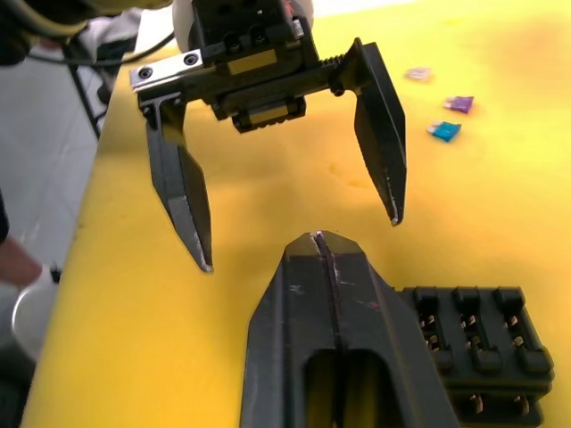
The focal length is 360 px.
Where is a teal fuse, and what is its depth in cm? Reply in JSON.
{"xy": [444, 131], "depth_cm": 24.0}
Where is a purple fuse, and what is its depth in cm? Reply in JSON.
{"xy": [457, 102], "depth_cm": 26.3}
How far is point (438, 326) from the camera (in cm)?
12.9
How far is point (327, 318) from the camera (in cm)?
6.2
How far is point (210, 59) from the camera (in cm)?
13.3
